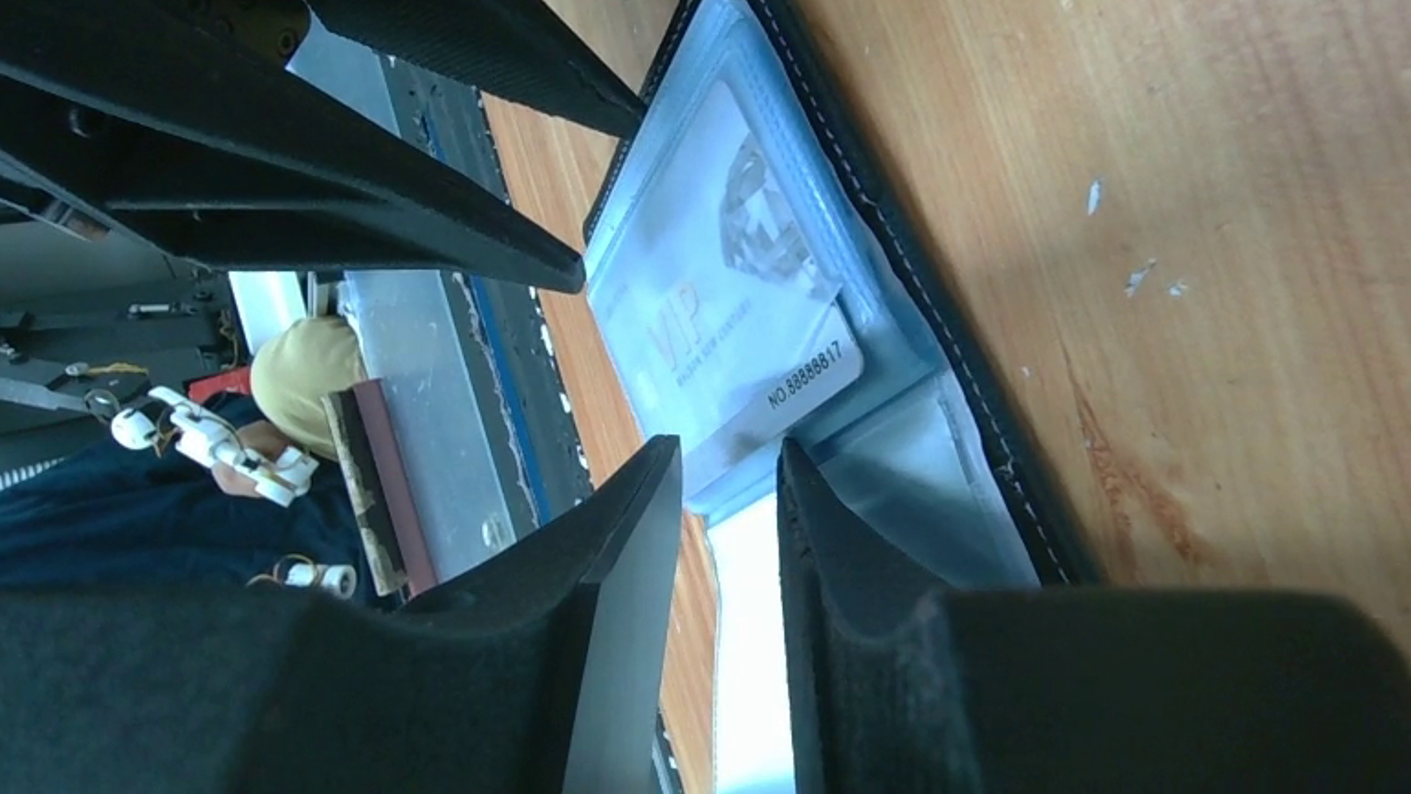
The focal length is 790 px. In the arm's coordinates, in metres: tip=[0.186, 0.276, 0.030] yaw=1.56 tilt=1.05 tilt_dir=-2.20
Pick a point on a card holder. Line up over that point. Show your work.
Card holder: at (867, 248)
Going straight down, the gripper lands at: (743, 446)
Offset right in the image ≈ 0.029 m
Offset up in the image ≈ 0.043 m
Image right, in the arm's axes = (cos(yaw), sin(yaw)) = (cos(1.56), sin(1.56)) = (0.011, 1.000)
Image up, in the arm's axes = (-sin(yaw), cos(yaw)) = (-1.000, 0.011)
Move = offset right × image right + offset up × image up = 0.029 × (0.011, 1.000) + 0.043 × (-1.000, 0.011) = (-0.043, 0.029) m
New position = tip + move = (0.186, 0.276) + (-0.043, 0.029) = (0.143, 0.305) m
Length of the move = √((-0.043)² + 0.029²) = 0.052 m
Lined up before the move (within 0.02 m)? 0.052 ≥ 0.02, so no
